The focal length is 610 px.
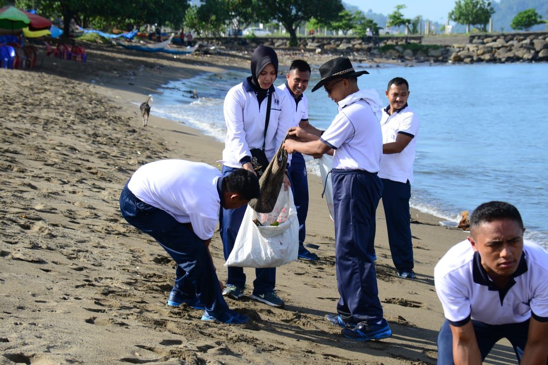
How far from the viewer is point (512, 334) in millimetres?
3068

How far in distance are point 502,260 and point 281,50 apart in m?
55.2

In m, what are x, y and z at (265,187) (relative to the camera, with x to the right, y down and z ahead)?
(-0.06, 0.04, 4.37)

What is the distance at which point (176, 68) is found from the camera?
30797 millimetres

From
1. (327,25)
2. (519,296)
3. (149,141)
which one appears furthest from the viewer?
(327,25)

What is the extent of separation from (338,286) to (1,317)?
2.10m

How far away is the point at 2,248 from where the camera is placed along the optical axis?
14.3 feet

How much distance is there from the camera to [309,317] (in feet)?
14.3

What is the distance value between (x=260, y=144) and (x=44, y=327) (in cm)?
209

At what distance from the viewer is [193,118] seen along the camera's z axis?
15.5 m

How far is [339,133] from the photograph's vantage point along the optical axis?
13.0ft

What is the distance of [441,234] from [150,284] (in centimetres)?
436

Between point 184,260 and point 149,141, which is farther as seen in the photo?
point 149,141

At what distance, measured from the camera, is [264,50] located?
4.43 meters

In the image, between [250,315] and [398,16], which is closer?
[250,315]

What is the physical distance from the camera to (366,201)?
405 cm

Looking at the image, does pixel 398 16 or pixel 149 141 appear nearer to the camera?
pixel 149 141

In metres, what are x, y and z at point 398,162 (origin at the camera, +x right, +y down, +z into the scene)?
(1.11, -0.18, 5.43)

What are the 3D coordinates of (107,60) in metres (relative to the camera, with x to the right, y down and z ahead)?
(-7.37, -5.39, 27.14)

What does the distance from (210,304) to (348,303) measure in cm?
93

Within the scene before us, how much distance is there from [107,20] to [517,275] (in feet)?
122

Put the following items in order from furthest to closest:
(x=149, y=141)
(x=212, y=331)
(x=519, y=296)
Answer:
(x=149, y=141)
(x=212, y=331)
(x=519, y=296)

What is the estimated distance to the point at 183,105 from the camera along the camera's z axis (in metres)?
18.3
